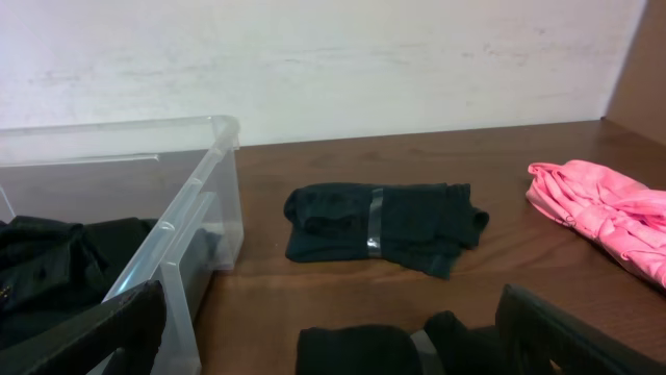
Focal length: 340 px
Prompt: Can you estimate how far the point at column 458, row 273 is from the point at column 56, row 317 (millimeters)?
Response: 331 mm

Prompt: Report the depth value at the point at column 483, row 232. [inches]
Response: 14.7 in

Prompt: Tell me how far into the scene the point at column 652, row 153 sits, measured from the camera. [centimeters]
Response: 49.5 cm

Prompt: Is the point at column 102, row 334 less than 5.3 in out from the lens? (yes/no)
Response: yes

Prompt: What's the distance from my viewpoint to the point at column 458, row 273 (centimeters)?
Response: 32.5 cm

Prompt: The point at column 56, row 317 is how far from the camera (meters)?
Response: 0.239 m

